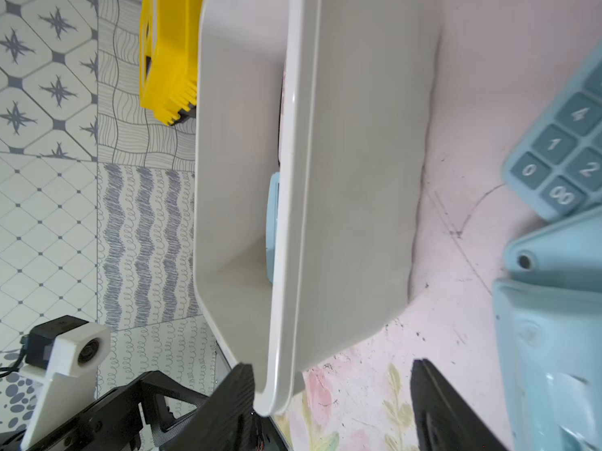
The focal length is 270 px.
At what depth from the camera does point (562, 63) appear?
145mm

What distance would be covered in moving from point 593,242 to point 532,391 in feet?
0.242

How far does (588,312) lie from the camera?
0.106 m

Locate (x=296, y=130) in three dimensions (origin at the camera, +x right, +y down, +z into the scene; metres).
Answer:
(-0.001, -0.042, 0.128)

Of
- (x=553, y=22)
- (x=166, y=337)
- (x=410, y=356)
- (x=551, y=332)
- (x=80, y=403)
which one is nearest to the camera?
(x=551, y=332)

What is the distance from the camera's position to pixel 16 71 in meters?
0.541

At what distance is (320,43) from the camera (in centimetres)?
12.5

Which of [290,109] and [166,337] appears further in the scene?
[166,337]

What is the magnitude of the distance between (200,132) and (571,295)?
0.316 meters

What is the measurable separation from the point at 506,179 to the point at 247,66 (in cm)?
27.3

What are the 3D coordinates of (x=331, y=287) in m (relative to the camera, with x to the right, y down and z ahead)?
(0.019, 0.035, 0.164)

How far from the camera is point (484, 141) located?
18.4 centimetres

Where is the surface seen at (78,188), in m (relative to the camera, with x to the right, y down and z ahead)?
(-0.447, -0.070, 0.606)

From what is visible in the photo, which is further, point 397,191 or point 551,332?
point 397,191

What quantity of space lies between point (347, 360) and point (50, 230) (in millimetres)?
627

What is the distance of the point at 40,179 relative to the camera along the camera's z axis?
0.576 m

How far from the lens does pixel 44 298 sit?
1.987ft

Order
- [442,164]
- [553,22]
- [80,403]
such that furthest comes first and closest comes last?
[80,403], [442,164], [553,22]

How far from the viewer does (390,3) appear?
0.155 m

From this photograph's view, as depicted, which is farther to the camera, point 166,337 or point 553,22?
point 166,337

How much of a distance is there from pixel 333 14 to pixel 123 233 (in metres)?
0.677

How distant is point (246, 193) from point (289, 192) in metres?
0.200

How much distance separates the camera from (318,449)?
1.229 feet
